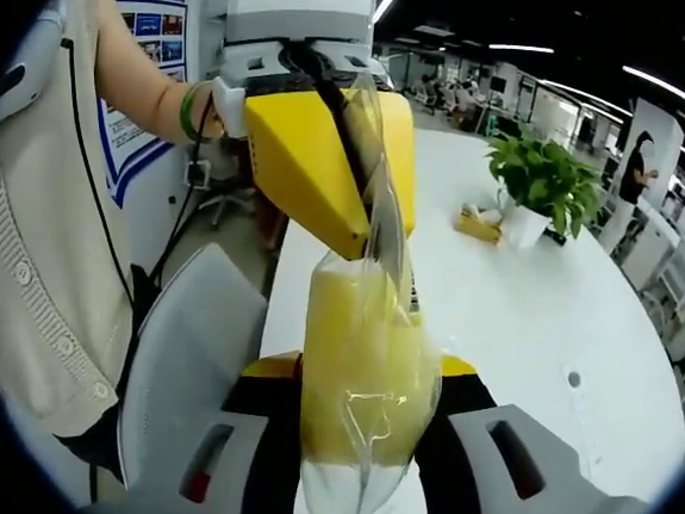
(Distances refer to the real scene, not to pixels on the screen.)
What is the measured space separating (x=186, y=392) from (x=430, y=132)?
1.776 m

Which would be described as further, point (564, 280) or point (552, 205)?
point (564, 280)

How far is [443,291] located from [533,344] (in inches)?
9.13

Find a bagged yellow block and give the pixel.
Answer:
(363, 367)

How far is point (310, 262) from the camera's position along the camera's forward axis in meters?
0.549

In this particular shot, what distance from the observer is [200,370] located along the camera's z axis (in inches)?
11.95

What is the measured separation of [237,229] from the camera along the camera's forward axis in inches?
74.34

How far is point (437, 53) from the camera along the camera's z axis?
3964 millimetres

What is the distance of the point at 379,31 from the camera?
12.854ft

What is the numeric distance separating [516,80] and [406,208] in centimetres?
637.0

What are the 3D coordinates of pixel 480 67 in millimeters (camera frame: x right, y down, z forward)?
(3009, -4196, 3757)

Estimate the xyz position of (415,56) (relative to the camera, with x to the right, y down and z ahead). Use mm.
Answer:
(1577, -4536, 4193)

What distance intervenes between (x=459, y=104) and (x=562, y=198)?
520.1 cm

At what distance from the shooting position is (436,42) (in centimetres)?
377.7

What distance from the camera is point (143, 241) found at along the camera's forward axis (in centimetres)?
137.1

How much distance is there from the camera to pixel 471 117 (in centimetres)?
413.7

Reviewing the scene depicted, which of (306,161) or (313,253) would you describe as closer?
(306,161)

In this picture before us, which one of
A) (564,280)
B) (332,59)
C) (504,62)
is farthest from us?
(504,62)
